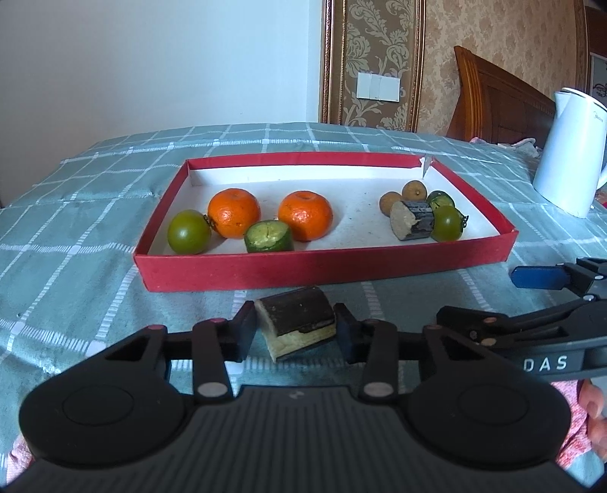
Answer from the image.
Operator: depth from camera for the spot at pixel column 535, row 208
I need it in centimeters.
Robot: 32.5cm.
Operator: Guess how far the spot at pixel column 66, row 230 is from the lens. I need it in centimeters.
Robot: 23.9cm.
Operator: How far off is the spot at pixel column 234, row 80 from whoever took this picture (centimeters)?
Robot: 75.3cm.
